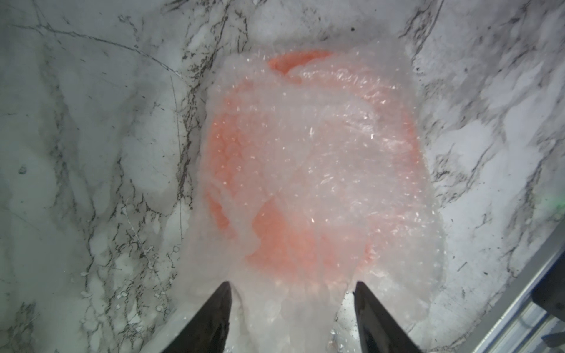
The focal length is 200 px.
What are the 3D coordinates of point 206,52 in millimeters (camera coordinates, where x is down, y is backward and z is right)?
(-82, -135, -56)

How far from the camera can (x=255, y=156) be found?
0.14 metres

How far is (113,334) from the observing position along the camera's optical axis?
0.18 m

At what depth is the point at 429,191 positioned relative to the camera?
0.16 meters

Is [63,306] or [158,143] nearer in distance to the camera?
[158,143]

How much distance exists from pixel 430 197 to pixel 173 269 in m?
0.22

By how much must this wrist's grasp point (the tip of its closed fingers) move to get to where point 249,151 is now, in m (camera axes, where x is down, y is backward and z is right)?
(-0.070, -0.048, -0.028)

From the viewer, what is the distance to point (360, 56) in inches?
5.46

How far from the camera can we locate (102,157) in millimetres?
147

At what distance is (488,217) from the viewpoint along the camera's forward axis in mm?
170

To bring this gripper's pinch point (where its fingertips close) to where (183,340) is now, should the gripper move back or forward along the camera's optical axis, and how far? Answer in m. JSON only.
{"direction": "back", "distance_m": 0.031}

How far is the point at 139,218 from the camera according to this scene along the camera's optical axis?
0.16m

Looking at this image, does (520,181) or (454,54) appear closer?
(454,54)

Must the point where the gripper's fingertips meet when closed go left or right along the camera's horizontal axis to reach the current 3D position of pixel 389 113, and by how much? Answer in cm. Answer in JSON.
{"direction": "right", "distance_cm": 7.4}

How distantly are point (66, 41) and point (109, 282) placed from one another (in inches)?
6.76

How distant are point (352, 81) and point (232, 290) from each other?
17.7 cm

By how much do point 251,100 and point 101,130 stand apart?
111 mm

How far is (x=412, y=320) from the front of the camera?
0.614ft

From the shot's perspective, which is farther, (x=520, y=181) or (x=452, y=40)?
(x=520, y=181)

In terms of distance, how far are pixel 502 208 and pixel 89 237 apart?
13.62 inches

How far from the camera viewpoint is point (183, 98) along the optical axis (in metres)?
0.14

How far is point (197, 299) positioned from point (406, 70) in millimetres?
240

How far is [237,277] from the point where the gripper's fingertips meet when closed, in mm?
81

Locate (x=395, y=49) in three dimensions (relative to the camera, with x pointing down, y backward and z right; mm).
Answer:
(-86, -140, 76)

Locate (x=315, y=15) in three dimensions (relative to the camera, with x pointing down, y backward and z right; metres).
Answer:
(-0.104, -0.133, 0.018)
